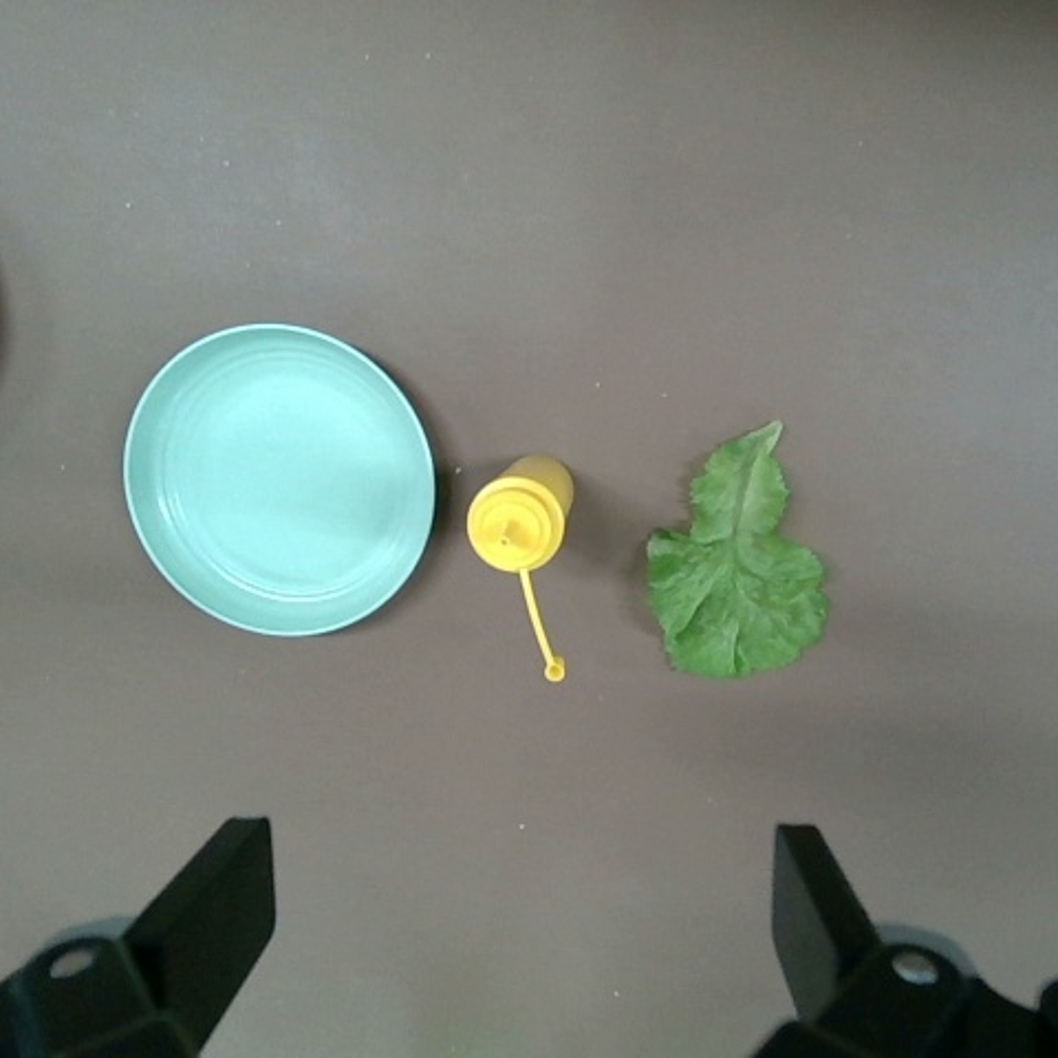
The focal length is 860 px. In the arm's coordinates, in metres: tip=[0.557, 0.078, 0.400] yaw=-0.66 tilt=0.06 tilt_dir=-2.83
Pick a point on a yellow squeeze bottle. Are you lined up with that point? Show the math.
Yellow squeeze bottle: at (521, 508)
Going straight down, the gripper lands at: (585, 522)
Error right in the picture: about -0.027 m
Error up in the picture: about 0.031 m
Picture right, in the arm's axes = (cos(yaw), sin(yaw)) = (cos(-0.66), sin(-0.66)) = (0.790, -0.613)
Picture up, in the arm's axes = (-sin(yaw), cos(yaw)) = (0.613, 0.790)
Move = error right * picture right + error up * picture up = -0.027 * (0.790, -0.613) + 0.031 * (0.613, 0.790) = (-0.002, 0.041) m
Target = tip + move = (0.557, 0.078) + (-0.002, 0.041) = (0.555, 0.119) m
Distance to move = sqrt((-0.002)^2 + 0.041^2) = 0.041 m
Lined up (within 0.02 m)? 0.041 >= 0.02, so no
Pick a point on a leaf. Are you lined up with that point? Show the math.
Leaf: at (737, 589)
Going straight down, the gripper lands at: (585, 522)
Error right in the picture: about 0.098 m
Error up in the picture: about -0.043 m
Picture right, in the arm's axes = (cos(yaw), sin(yaw)) = (cos(-0.66), sin(-0.66)) = (0.790, -0.613)
Picture up, in the arm's axes = (-sin(yaw), cos(yaw)) = (0.613, 0.790)
Move = error right * picture right + error up * picture up = 0.098 * (0.790, -0.613) + (-0.043) * (0.613, 0.790) = (0.051, -0.094) m
Target = tip + move = (0.557, 0.078) + (0.051, -0.094) = (0.608, -0.016) m
Distance to move = sqrt(0.051^2 + (-0.094)^2) = 0.107 m
Lined up (within 0.02 m)? 0.107 >= 0.02, so no
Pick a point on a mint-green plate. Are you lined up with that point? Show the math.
Mint-green plate: at (281, 472)
Going straight down, the gripper lands at: (585, 522)
Error right in the picture: about -0.198 m
Error up in the picture: about 0.035 m
Picture right, in the arm's axes = (cos(yaw), sin(yaw)) = (cos(-0.66), sin(-0.66)) = (0.790, -0.613)
Picture up, in the arm's axes = (-sin(yaw), cos(yaw)) = (0.613, 0.790)
Move = error right * picture right + error up * picture up = -0.198 * (0.790, -0.613) + 0.035 * (0.613, 0.790) = (-0.135, 0.149) m
Target = tip + move = (0.557, 0.078) + (-0.135, 0.149) = (0.422, 0.227) m
Distance to move = sqrt((-0.135)^2 + 0.149^2) = 0.201 m
Lined up (within 0.02 m)? 0.201 >= 0.02, so no
